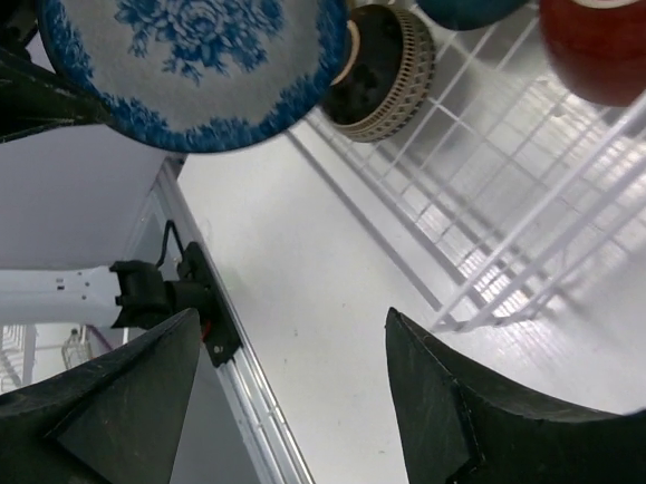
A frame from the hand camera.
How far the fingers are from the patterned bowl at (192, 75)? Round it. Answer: Distance is 5 in.
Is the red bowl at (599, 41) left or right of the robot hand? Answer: Pretty sure it's right.
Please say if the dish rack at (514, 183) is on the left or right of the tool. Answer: Should be right.
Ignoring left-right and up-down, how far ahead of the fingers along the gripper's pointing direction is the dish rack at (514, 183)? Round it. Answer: Looks like 7 in.
